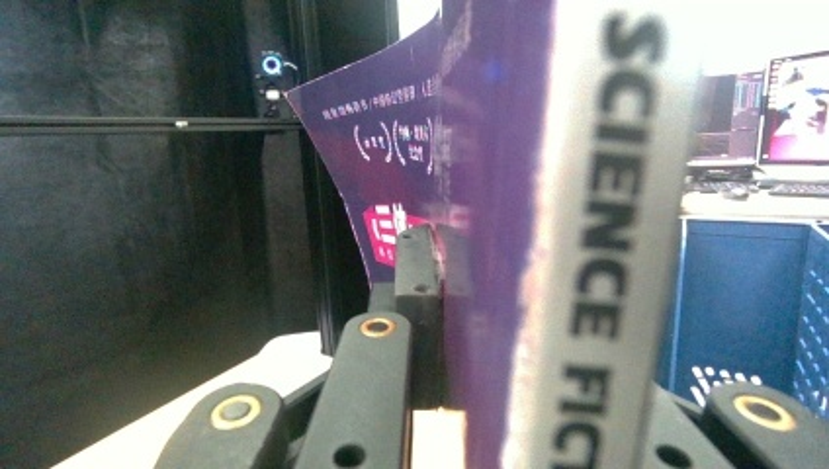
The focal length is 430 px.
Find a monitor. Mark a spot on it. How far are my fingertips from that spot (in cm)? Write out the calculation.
Where the fingertips would meet: at (447, 258), depth ≈ 11.2 cm
Monitor: at (792, 108), depth ≈ 144.4 cm
Forward = object depth − fingertip depth = 144.4 − 11.2 = 133.2 cm
Right of the fingertips ≈ 128.8 cm
Down from the fingertips ≈ -43.6 cm
Distance = √(forward² + right² + down²) = √(133.2² + 128.8² + (-43.6)²) = 190.3 cm
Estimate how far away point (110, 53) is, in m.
1.129
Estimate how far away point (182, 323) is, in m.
1.326
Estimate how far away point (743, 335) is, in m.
0.359
